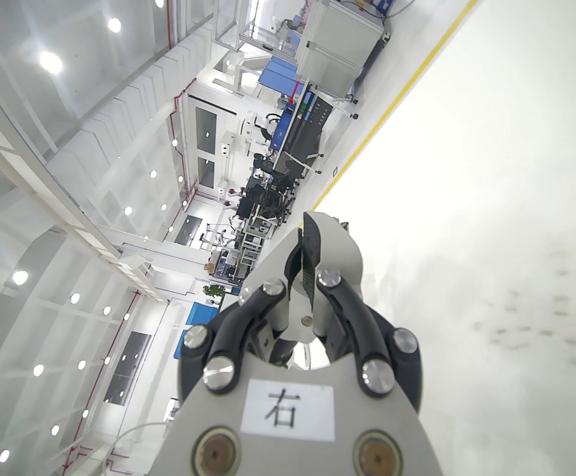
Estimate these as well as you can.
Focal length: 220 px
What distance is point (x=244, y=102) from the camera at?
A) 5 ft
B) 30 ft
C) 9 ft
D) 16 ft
D)
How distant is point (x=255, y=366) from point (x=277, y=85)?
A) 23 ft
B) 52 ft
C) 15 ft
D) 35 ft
C)
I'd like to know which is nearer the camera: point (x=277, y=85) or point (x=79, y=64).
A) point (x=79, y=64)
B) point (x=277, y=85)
A)
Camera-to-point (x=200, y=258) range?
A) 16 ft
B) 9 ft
A)
